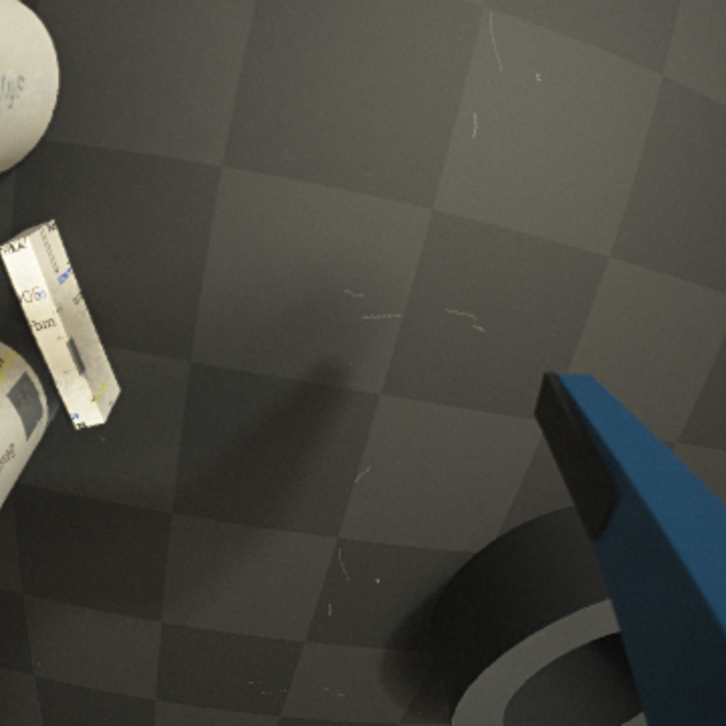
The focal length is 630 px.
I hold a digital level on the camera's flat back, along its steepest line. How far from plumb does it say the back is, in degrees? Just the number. 64
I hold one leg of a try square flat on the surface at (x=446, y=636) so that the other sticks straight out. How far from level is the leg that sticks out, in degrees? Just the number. 0
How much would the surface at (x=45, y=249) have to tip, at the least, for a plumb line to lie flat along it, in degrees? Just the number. 0
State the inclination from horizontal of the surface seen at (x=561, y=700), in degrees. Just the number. 90
